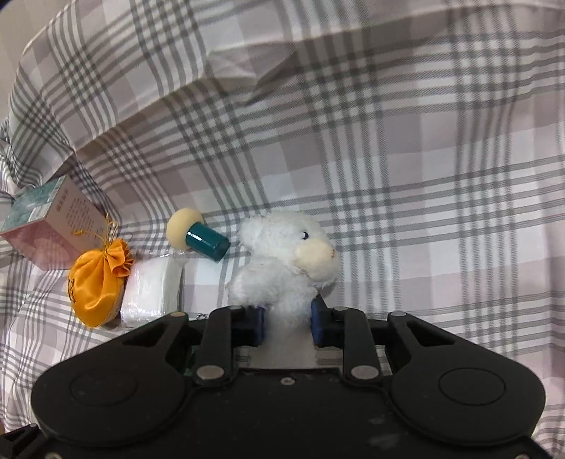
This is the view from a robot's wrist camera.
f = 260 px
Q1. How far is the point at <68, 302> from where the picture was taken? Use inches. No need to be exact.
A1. About 9 in.

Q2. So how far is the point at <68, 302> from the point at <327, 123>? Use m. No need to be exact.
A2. About 0.33 m.

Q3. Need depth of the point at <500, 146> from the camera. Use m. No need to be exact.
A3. About 0.13 m.

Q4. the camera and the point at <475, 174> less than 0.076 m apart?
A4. No.

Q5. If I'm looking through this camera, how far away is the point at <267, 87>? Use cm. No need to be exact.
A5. About 14 cm.

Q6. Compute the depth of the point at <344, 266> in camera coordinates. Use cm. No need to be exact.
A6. About 20 cm.

